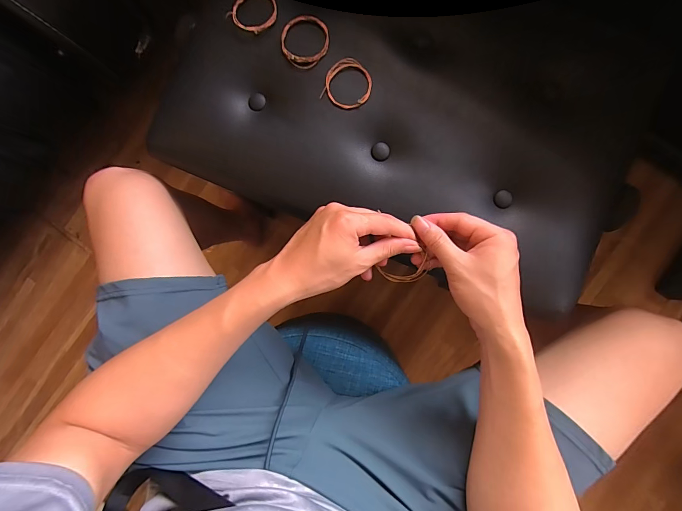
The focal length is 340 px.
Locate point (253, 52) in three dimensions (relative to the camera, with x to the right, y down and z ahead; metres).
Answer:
(-0.105, -0.241, 0.402)

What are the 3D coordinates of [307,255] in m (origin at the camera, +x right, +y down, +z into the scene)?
(-0.031, 0.000, 0.310)

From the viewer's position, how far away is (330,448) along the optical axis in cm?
38.1

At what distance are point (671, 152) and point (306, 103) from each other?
103.1cm

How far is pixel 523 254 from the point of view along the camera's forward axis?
0.392 m

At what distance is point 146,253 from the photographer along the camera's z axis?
397 millimetres

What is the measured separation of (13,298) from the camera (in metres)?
1.030

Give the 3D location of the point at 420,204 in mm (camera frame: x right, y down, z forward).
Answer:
(88, -56, 376)

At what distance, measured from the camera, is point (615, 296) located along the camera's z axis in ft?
2.982

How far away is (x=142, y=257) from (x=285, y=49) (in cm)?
29.5

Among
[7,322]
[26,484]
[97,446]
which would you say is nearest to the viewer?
[26,484]

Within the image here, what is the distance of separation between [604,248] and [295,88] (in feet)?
3.119

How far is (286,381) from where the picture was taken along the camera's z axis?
438mm

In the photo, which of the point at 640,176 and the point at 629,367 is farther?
the point at 640,176

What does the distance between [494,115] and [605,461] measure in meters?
0.393

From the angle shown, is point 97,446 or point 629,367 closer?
point 97,446

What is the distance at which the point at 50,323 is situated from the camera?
1016 mm

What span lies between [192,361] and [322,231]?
0.548ft

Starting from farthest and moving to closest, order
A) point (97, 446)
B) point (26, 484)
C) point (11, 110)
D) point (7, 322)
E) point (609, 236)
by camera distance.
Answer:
point (7, 322) → point (609, 236) → point (11, 110) → point (97, 446) → point (26, 484)

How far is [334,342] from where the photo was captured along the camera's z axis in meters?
0.525

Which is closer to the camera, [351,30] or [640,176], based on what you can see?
[351,30]

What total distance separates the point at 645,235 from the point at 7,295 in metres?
1.843

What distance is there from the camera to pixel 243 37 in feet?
1.318
